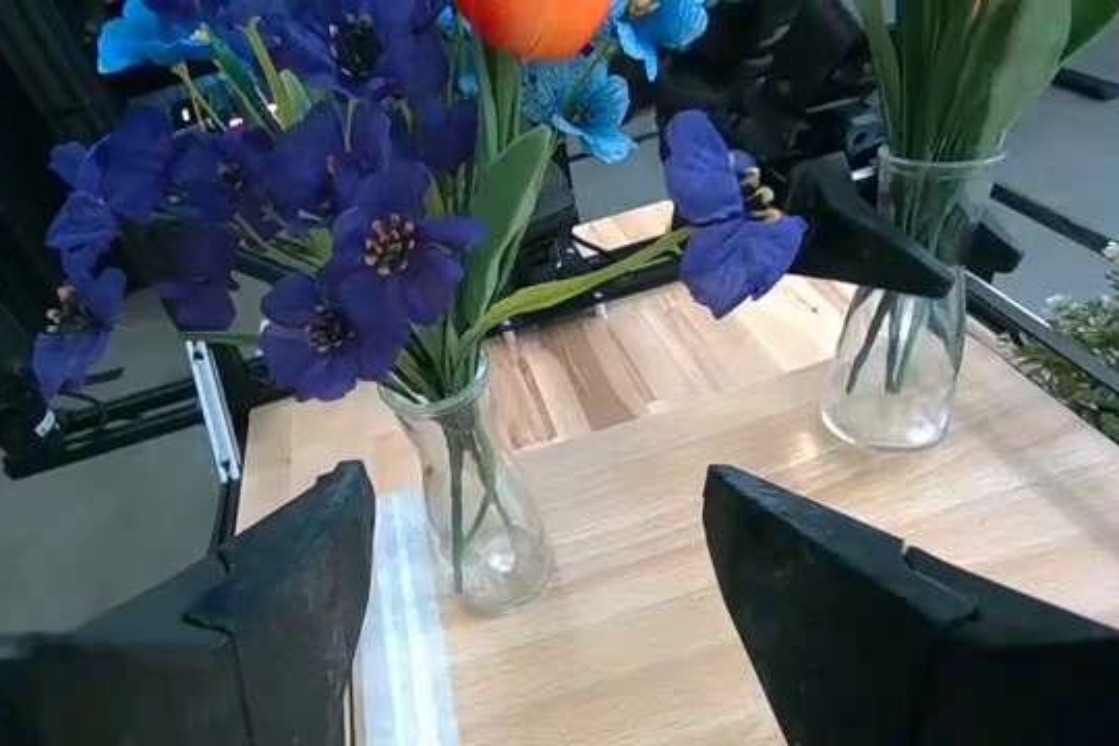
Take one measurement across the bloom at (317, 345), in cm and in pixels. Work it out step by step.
Physical span ~ 3.2 cm
Edge pixels: (262, 310), (372, 380)
Span in the image = sqrt((372 - 262)**2 + (380 - 310)**2) = 130 px
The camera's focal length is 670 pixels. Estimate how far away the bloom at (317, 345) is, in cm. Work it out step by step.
Depth = focal length * physical span / span in the image = 670 * 3.2 / 130 = 16.5 cm
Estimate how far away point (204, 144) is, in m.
0.16
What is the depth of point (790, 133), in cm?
32.3
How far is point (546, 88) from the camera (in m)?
0.18
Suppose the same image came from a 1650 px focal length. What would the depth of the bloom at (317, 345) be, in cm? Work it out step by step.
Depth = focal length * physical span / span in the image = 1650 * 3.2 / 130 = 40.6 cm
